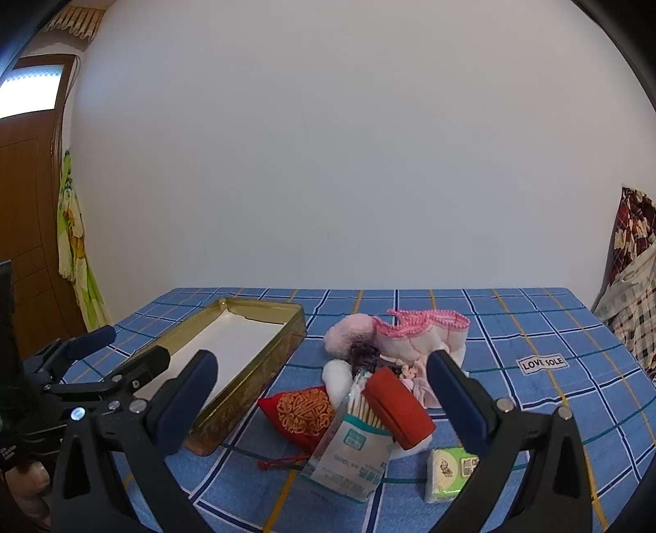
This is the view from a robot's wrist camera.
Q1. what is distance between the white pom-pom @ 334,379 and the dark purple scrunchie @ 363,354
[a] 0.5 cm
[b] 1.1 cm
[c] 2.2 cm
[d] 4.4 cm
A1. d

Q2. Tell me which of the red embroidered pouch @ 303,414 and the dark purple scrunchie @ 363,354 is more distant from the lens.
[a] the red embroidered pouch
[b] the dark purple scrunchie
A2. b

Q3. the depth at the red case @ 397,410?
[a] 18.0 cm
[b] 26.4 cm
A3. a

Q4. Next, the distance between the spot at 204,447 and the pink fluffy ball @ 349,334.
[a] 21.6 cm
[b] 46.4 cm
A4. a

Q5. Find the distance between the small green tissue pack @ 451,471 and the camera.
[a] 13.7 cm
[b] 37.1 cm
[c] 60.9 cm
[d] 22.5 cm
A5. a

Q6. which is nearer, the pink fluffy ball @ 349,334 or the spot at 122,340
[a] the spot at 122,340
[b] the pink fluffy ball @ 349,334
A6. b

